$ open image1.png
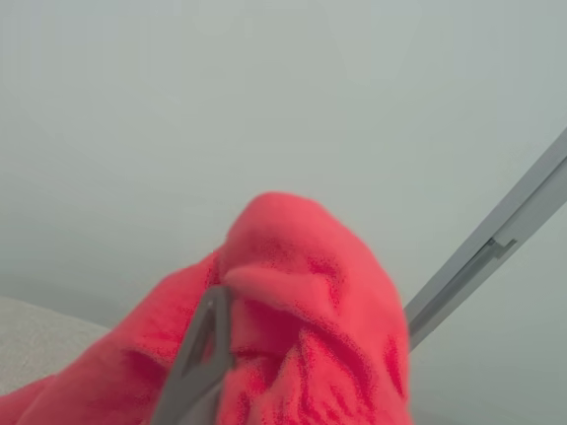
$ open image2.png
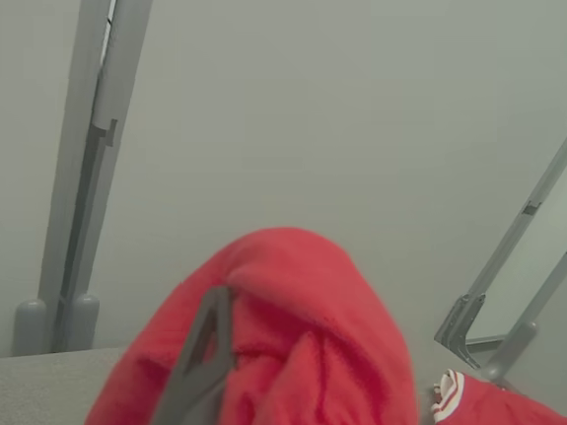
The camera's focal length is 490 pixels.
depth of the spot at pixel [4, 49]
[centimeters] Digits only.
47.5
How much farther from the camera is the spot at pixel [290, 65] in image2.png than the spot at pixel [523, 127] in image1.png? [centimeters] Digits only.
9.4
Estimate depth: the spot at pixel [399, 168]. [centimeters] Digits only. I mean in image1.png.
60.1
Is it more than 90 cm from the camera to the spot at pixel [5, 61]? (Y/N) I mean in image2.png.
N.
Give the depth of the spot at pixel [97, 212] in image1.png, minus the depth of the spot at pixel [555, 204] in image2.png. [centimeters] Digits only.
-51.2
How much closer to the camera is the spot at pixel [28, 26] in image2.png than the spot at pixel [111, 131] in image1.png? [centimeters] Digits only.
9.4
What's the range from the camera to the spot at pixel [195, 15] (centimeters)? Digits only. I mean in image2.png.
57.0
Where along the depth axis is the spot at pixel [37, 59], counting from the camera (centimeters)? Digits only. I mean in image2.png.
49.7
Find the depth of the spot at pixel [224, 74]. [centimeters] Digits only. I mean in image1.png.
53.6
